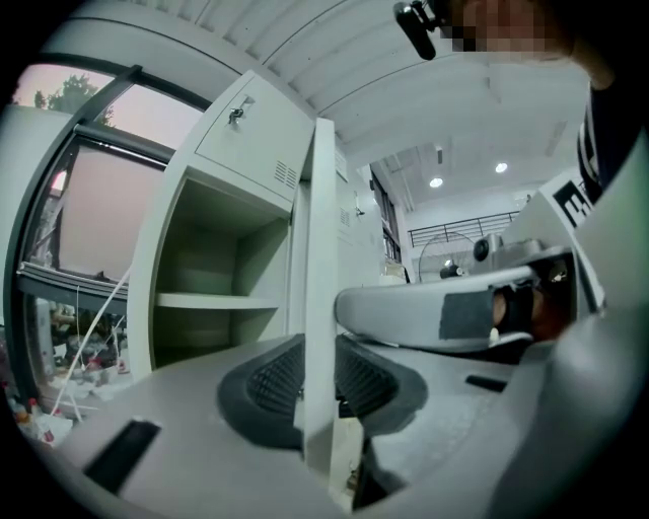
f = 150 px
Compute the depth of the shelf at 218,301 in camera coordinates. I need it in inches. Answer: Close to 9.7 inches.
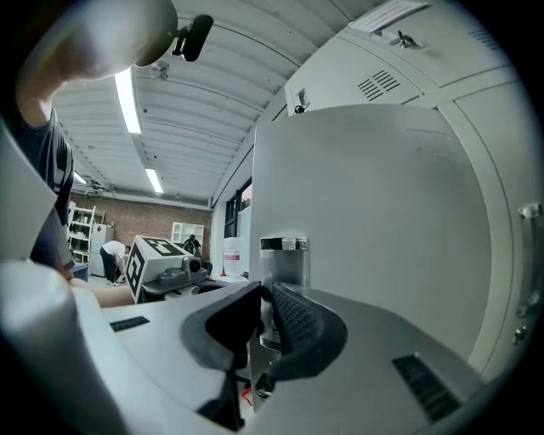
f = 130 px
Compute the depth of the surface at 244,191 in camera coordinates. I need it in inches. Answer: Close to 116.3 inches.
